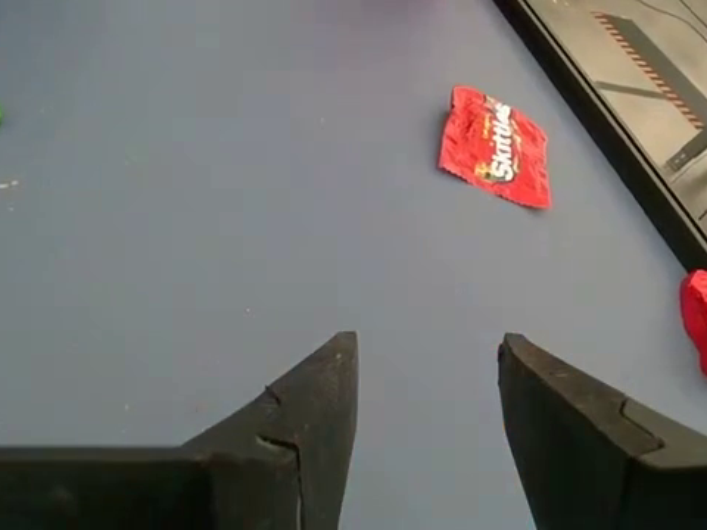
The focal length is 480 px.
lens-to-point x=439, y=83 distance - 323 mm
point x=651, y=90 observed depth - 2702 mm
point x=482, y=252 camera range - 247 mm
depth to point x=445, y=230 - 246 mm
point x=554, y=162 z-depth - 322 mm
